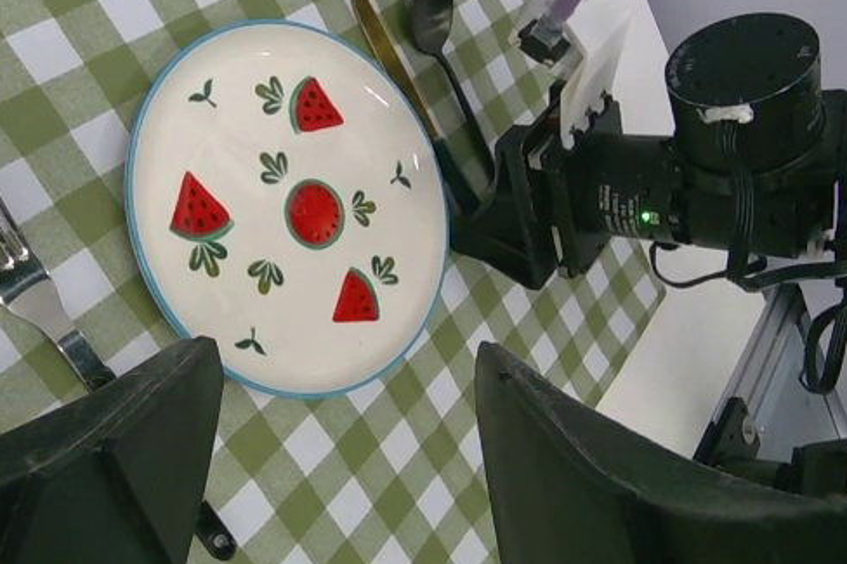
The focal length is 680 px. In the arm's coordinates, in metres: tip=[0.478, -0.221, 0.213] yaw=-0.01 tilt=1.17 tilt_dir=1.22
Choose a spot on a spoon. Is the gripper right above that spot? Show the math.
Spoon: at (431, 4)
Going straight down, the gripper lands at: (86, 364)
Offset right in the image ≈ 0.203 m
Offset up in the image ≈ 0.245 m
Image right, in the arm's axes = (cos(yaw), sin(yaw)) = (cos(-0.01), sin(-0.01)) = (1.000, -0.010)
Image up, in the arm's axes = (-sin(yaw), cos(yaw)) = (0.010, 1.000)
Move = offset right * image right + offset up * image up = 0.203 * (1.000, -0.010) + 0.245 * (0.010, 1.000) = (0.205, 0.243) m
New position = tip + move = (0.478, -0.221) + (0.205, 0.243) = (0.683, 0.022) m
Length of the move = sqrt(0.205^2 + 0.243^2) = 0.318 m
Lined up (within 0.02 m)? 0.318 >= 0.02, so no
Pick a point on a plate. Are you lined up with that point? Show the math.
Plate: at (287, 216)
Going straight down, the gripper lands at: (86, 364)
Offset right in the image ≈ 0.102 m
Offset up in the image ≈ 0.085 m
Image right, in the arm's axes = (cos(yaw), sin(yaw)) = (cos(-0.01), sin(-0.01)) = (1.000, -0.010)
Image up, in the arm's axes = (-sin(yaw), cos(yaw)) = (0.010, 1.000)
Move = offset right * image right + offset up * image up = 0.102 * (1.000, -0.010) + 0.085 * (0.010, 1.000) = (0.103, 0.084) m
New position = tip + move = (0.478, -0.221) + (0.103, 0.084) = (0.581, -0.137) m
Length of the move = sqrt(0.103^2 + 0.084^2) = 0.133 m
Lined up (within 0.02 m)? 0.133 >= 0.02, so no
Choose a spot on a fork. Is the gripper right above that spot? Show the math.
Fork: at (2, 259)
Going straight down, the gripper lands at: (86, 364)
Offset right in the image ≈ -0.036 m
Offset up in the image ≈ 0.044 m
Image right, in the arm's axes = (cos(yaw), sin(yaw)) = (cos(-0.01), sin(-0.01)) = (1.000, -0.010)
Image up, in the arm's axes = (-sin(yaw), cos(yaw)) = (0.010, 1.000)
Move = offset right * image right + offset up * image up = -0.036 * (1.000, -0.010) + 0.044 * (0.010, 1.000) = (-0.036, 0.044) m
New position = tip + move = (0.478, -0.221) + (-0.036, 0.044) = (0.442, -0.177) m
Length of the move = sqrt((-0.036)^2 + 0.044^2) = 0.057 m
Lined up (within 0.02 m)? 0.057 >= 0.02, so no
